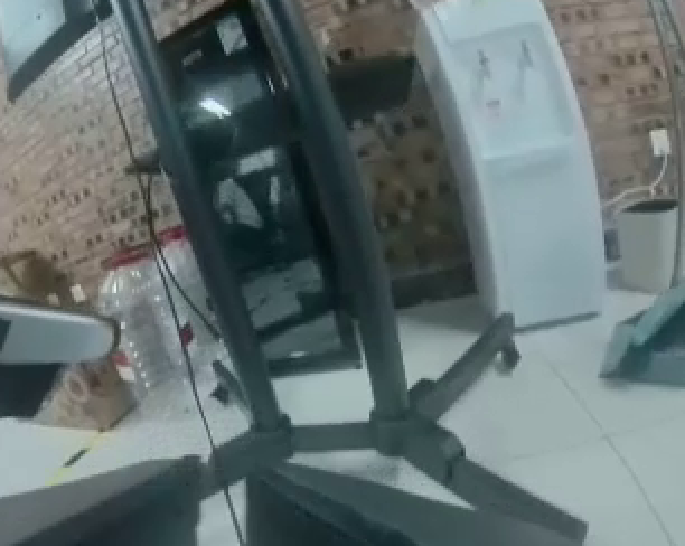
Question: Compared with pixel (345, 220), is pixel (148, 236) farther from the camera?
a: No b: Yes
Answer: b: Yes

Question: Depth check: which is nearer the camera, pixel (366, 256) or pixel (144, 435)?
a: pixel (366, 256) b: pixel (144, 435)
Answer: a: pixel (366, 256)

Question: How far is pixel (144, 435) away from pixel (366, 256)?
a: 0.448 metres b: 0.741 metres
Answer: b: 0.741 metres

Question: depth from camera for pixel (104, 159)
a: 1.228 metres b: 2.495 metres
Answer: a: 1.228 metres

